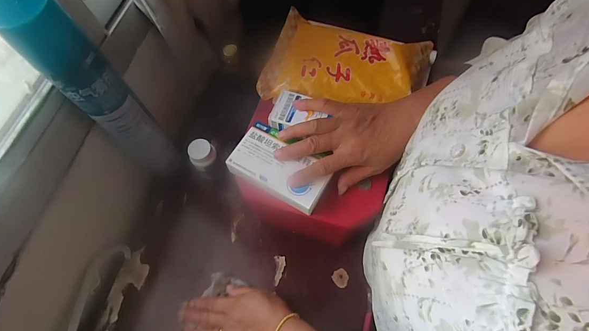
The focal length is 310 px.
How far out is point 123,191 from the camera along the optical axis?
51.3 centimetres

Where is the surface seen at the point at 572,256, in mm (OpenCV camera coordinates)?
(136, 45, 154)

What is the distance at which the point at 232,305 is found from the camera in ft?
1.463

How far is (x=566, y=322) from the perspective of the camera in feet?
0.486

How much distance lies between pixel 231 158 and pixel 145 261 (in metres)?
0.279

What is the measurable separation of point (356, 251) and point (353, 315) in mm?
95

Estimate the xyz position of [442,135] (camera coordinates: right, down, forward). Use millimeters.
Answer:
(132, -26, 277)

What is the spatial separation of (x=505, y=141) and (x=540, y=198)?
0.049m

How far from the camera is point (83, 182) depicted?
0.457 m

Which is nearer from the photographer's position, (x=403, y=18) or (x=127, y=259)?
(x=127, y=259)

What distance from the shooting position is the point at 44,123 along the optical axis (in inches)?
14.34

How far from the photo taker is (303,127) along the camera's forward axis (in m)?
0.386

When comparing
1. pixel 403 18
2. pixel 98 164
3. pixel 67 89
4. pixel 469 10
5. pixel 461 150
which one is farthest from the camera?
pixel 469 10

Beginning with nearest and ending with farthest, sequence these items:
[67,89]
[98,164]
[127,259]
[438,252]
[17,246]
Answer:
1. [438,252]
2. [67,89]
3. [17,246]
4. [98,164]
5. [127,259]

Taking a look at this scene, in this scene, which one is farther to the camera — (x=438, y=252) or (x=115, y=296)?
(x=115, y=296)

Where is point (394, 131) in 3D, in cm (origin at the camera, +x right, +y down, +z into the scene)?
(11.9, -4.0, 37.1)

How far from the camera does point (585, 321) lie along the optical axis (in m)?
0.142

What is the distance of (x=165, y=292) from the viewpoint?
518 millimetres

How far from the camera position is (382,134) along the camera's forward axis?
1.222ft

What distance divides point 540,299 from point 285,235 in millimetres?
398

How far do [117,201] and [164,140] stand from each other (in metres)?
0.129

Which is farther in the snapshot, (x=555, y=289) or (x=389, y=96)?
(x=389, y=96)

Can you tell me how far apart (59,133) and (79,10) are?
16.3 centimetres
